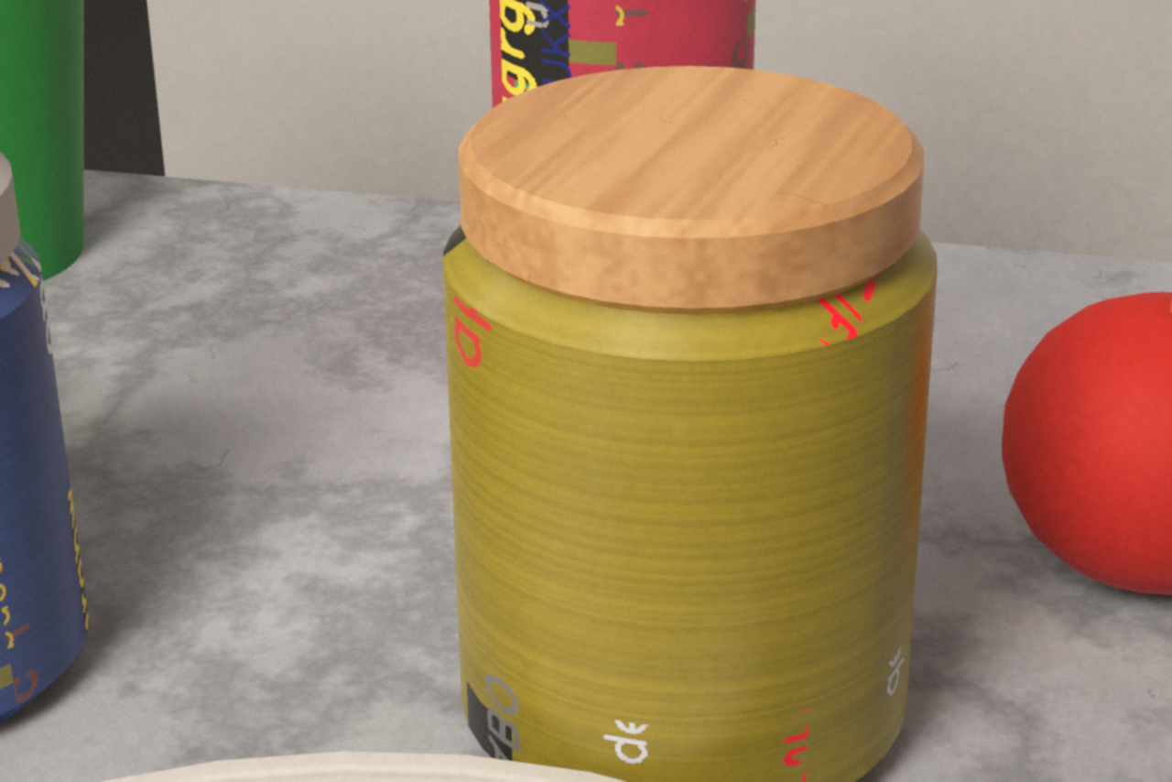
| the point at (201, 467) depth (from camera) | 0.472 m |
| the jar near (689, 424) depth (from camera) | 0.317 m |
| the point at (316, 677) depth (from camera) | 0.400 m |
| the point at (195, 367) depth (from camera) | 0.517 m |
